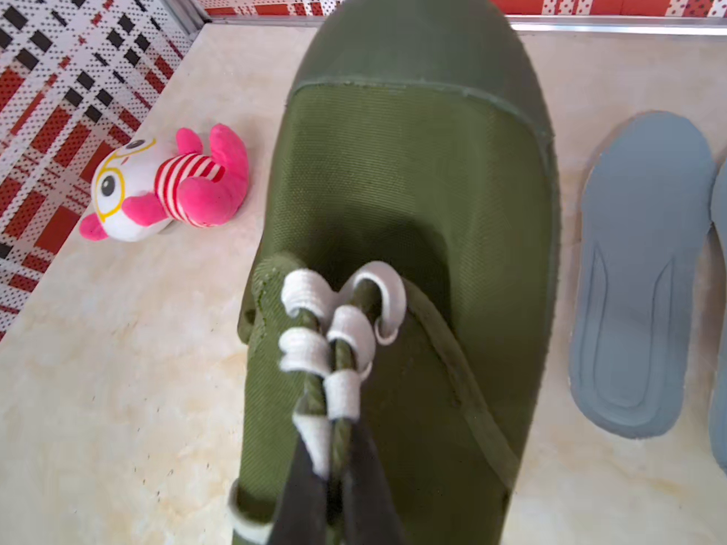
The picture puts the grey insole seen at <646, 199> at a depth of 11.6 in.
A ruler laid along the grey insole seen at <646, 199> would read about 9.7 in.
